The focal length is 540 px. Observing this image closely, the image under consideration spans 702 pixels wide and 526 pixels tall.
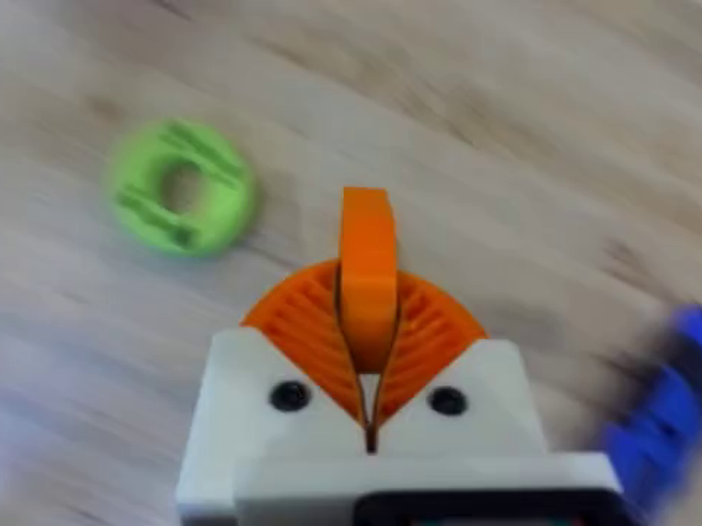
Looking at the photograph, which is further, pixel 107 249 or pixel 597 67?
pixel 597 67

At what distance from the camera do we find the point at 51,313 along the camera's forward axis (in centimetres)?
36.1

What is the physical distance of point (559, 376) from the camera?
38.5 centimetres

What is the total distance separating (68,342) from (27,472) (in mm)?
86

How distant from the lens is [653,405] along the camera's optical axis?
0.354m

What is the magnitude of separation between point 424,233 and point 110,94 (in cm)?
24.1

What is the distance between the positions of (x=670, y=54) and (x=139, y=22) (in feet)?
1.334

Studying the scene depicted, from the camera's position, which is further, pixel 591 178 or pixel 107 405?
pixel 591 178

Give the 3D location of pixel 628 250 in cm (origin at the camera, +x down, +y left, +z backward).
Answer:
(-0.9, -20.9, -40.0)

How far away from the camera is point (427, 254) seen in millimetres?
386

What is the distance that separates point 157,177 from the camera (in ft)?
1.166

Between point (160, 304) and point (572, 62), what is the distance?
357 millimetres

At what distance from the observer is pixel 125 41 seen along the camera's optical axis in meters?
0.375

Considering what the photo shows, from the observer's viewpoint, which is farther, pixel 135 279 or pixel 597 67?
pixel 597 67

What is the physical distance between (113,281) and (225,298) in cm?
7.6

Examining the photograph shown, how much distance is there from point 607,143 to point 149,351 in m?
0.369

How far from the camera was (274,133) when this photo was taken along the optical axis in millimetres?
383

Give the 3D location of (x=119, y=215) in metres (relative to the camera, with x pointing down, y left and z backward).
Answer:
(-0.033, 0.158, -0.369)

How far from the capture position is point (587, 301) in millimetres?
393

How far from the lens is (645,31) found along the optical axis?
1.376 feet

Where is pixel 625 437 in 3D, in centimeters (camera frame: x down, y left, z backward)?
(11.6, -18.2, -35.2)
